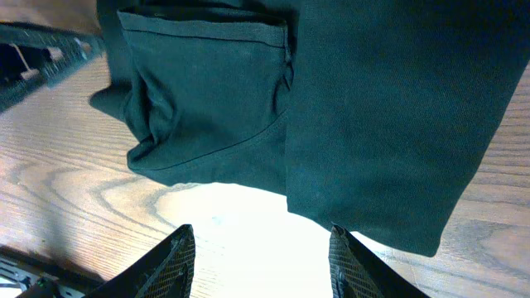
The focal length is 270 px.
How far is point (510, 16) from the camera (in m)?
0.15
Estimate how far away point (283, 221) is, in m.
0.27
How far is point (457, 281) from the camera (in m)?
0.22
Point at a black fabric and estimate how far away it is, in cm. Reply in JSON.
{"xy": [326, 102], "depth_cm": 18.0}
